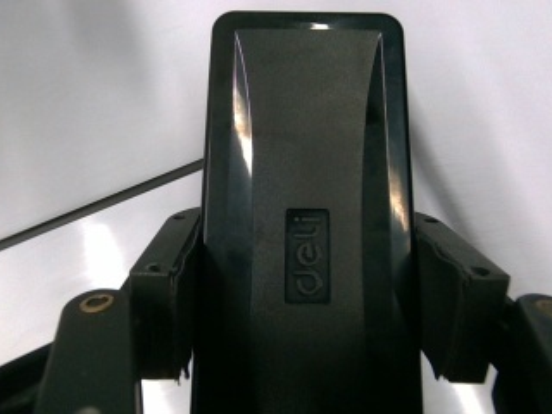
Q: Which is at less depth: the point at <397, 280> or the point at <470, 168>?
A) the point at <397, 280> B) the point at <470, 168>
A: A)
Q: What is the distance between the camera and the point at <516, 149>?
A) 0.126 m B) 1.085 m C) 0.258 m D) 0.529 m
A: A)
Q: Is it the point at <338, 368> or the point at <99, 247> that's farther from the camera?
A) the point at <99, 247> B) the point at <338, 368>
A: A)
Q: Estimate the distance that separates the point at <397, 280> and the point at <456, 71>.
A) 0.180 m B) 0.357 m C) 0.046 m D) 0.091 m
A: D)
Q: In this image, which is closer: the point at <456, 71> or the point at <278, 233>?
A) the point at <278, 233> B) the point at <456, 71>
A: A)
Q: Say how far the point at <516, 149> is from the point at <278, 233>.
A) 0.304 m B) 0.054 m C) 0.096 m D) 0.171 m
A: C)
